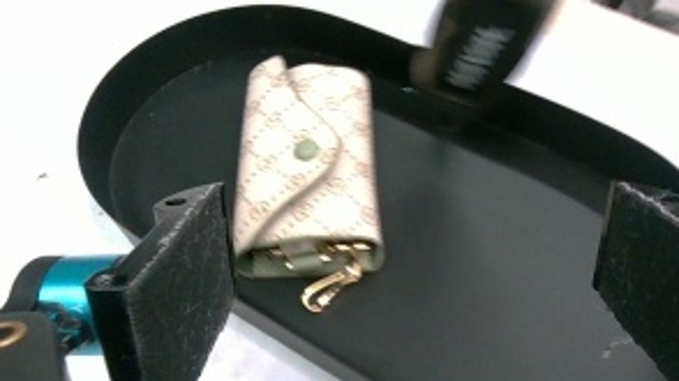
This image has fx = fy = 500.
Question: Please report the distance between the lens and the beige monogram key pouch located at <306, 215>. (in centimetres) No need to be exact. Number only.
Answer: 20

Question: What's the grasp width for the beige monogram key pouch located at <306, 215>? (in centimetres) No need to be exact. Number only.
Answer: 6

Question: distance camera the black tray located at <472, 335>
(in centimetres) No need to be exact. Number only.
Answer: 21

